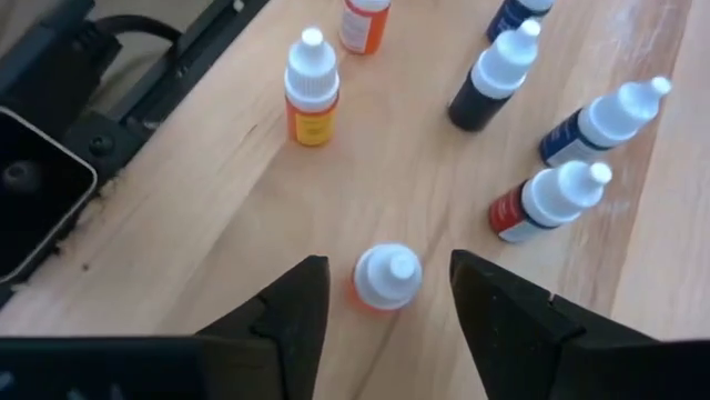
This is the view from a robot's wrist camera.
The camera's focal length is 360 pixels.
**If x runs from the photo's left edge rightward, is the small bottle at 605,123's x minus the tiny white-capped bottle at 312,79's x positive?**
yes

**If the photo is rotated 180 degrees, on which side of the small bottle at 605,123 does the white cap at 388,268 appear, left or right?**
right

